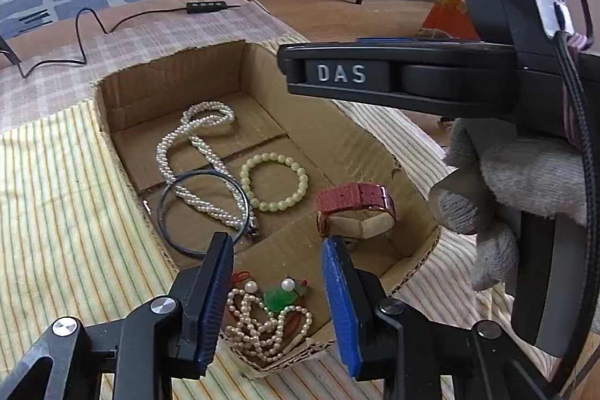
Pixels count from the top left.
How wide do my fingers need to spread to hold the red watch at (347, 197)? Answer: Approx. 53 millimeters
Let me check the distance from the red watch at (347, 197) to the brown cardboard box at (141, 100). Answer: Approx. 204 millimeters
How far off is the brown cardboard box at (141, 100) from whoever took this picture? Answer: Approx. 288 millimeters
